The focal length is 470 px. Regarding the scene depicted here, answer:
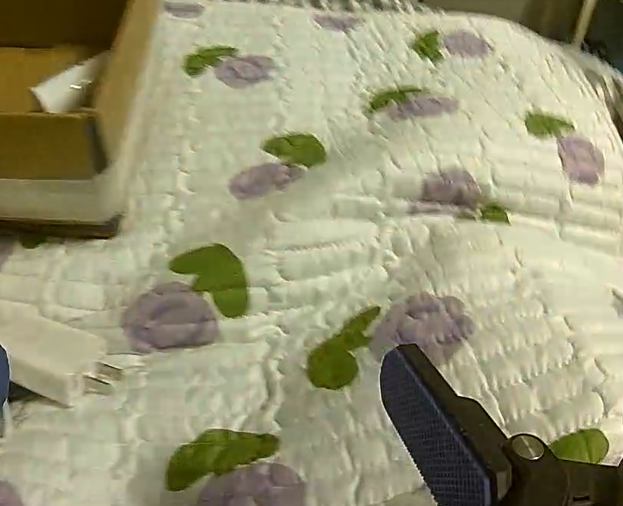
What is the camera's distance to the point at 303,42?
1.206 feet

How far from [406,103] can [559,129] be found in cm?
11.4

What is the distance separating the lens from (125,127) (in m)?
0.22

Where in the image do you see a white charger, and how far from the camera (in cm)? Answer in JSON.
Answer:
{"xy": [59, 362], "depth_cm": 19.2}

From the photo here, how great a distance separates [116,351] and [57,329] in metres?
0.03

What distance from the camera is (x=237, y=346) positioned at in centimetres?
22.8

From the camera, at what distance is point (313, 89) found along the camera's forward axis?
335 millimetres

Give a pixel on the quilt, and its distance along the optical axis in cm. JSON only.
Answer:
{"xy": [351, 232], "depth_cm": 24.6}

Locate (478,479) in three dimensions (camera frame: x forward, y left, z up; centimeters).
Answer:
(7.4, -3.2, -4.0)

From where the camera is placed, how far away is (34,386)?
0.619 ft

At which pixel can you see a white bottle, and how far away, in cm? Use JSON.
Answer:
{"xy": [67, 86], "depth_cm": 26.2}

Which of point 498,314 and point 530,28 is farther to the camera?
point 530,28

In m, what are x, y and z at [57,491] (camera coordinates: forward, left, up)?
(0.156, 0.096, -0.102)

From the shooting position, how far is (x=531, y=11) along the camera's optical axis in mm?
1707

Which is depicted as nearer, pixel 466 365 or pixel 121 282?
pixel 466 365

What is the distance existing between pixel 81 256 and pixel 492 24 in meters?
0.41

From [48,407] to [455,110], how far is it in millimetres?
291

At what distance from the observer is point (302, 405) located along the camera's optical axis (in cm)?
19.0

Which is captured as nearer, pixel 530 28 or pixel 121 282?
pixel 121 282

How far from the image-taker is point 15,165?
7.33 inches
